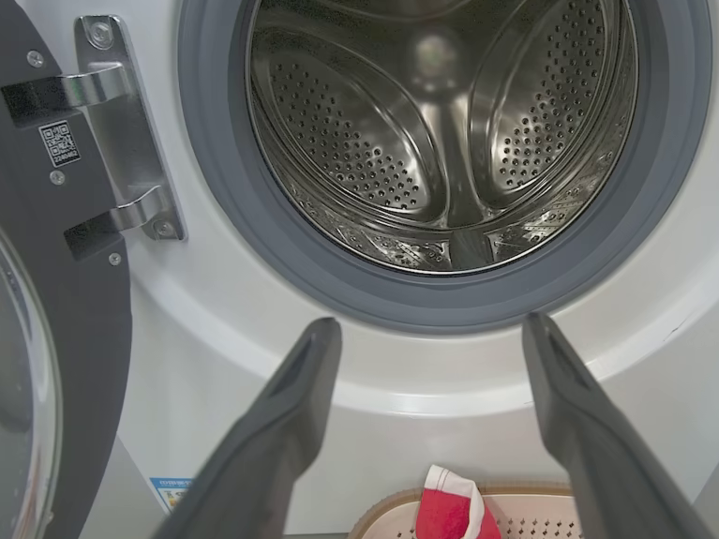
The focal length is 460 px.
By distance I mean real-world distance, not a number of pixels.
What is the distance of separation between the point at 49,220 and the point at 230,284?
0.462 ft

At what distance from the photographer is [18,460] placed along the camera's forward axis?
0.842ft

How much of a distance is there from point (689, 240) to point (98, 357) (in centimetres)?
41.8

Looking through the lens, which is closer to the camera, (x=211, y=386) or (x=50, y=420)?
(x=50, y=420)

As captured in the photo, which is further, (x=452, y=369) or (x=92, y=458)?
(x=452, y=369)

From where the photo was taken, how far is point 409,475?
18.20 inches

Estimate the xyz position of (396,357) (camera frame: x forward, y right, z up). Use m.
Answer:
(0.432, 0.035, -0.084)

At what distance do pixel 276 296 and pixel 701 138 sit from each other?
0.346 meters

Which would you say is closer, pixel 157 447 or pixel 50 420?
pixel 50 420

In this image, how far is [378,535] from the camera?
435mm

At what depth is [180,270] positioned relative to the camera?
0.383 m

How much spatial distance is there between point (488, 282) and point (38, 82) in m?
0.322

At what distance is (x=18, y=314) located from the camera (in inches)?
9.51

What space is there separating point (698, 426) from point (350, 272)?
363 mm

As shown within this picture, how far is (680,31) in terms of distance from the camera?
0.245 meters

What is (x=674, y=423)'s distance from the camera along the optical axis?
15.03 inches

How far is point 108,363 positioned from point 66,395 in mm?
35

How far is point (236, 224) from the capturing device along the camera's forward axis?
363mm

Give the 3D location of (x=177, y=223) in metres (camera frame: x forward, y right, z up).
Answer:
(0.359, -0.130, 0.034)

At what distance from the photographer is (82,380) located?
29.1 centimetres

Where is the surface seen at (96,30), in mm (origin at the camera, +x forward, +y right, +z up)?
(297, -155, 142)
